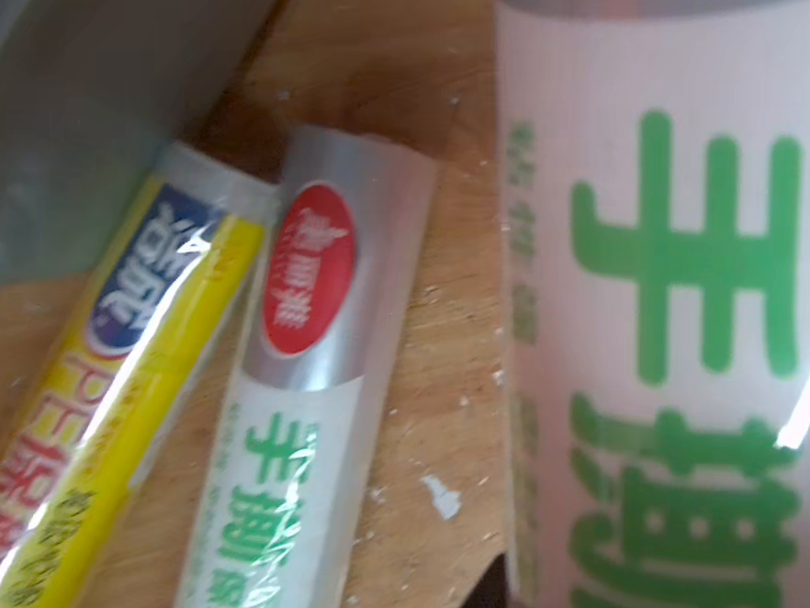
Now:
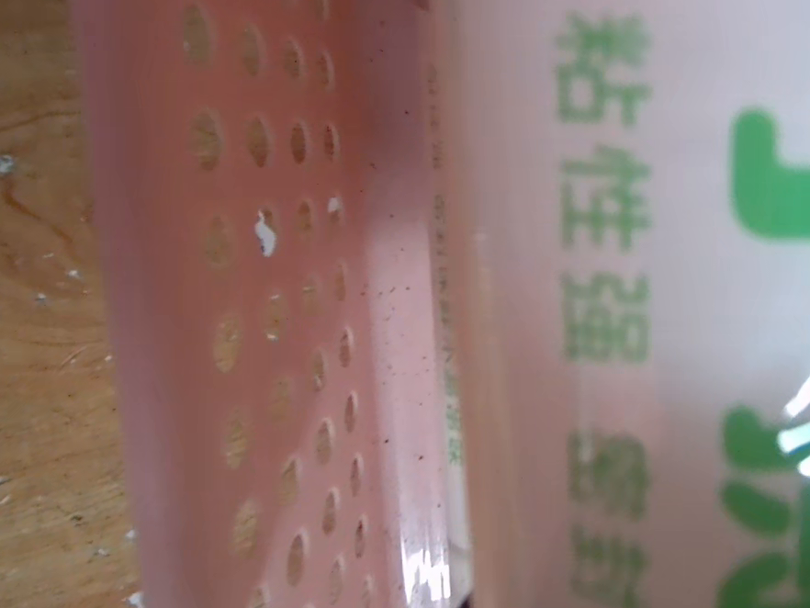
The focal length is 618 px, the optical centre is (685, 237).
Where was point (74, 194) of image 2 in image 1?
[495, 113]
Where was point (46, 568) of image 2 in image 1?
[451, 348]
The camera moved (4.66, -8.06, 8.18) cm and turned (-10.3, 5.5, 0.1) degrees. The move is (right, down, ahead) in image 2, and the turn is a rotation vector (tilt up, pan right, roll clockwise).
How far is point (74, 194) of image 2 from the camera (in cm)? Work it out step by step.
Match in image 1: (495, 113)
Lens distortion: small
Corrected for the turn = (495, 113) rotated by (10.3, -5.5, -0.1) degrees = (415, -15)
Shift in x = 415 - 74 = 341 px
Pixels from centre = 415 - 685 = -270 px
Depth = (focal length · move right - pixels from centre · move ahead) / shift = (618 · 4.66 - (-270) · 8.18) / 341 = (2879.88 - (-2208.6)) / 341 = 5088.48 / 341 = 14.9 cm
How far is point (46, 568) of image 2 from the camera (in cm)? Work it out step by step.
Match in image 1: (451, 348)
Lens distortion: small, but non-square pixels can throw off triangulation
Depth by eye ≈ 15.6 cm
